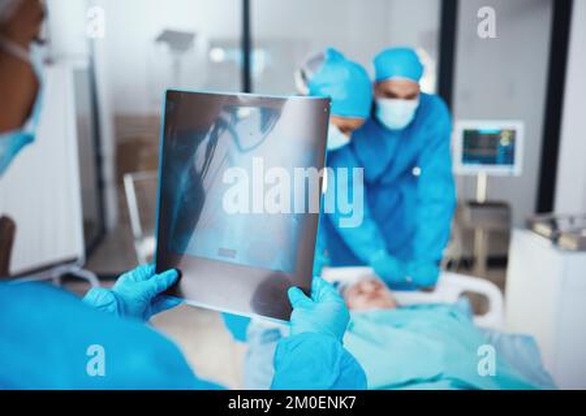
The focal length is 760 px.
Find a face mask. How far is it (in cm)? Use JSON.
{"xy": [396, 112], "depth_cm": 232.5}
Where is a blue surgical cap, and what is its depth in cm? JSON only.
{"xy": [343, 86], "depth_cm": 189.0}
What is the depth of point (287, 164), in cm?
152.1
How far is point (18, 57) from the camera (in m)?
1.36
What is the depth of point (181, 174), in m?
1.58
